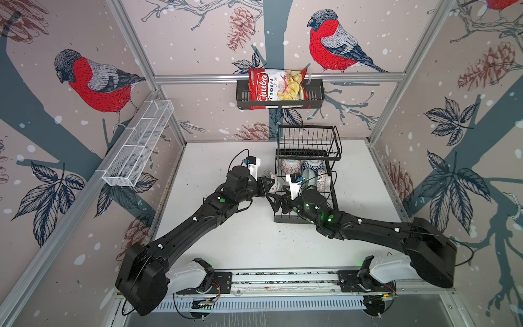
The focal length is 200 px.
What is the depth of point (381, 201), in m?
0.979
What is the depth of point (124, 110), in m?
0.785
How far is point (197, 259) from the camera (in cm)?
67.5
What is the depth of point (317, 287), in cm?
73.9
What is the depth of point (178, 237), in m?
0.463
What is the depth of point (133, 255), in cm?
41.1
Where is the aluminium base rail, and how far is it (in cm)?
(273, 283), 75.9 cm
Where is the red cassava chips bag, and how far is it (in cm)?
(264, 85), 88.3 cm
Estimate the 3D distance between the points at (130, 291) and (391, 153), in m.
1.234
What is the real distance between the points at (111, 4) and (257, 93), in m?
0.599
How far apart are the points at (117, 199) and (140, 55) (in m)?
0.599
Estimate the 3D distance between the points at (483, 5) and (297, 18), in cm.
58.1
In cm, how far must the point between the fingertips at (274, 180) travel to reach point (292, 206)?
12.9
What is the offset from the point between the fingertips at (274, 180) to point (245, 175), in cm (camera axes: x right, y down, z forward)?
-9.1, -3.6, -18.1
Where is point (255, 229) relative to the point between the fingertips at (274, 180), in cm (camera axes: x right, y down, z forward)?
-7.8, 23.1, 11.0
